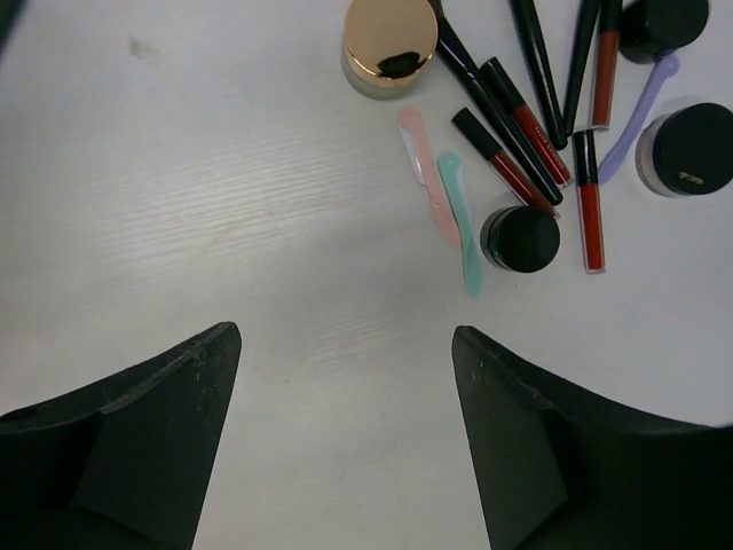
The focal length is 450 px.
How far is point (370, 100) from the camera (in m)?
0.30
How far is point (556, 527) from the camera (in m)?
0.07
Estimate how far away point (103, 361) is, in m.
0.32
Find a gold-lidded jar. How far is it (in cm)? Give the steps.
Location: (391, 34)
Edges: (343, 49), (434, 49)
Size in the image = 434 - 343 = 91 px
Real size ~ 5.4 cm
Distance = focal length * real size / size in the image = 450 * 5.4 / 91 = 26.7 cm
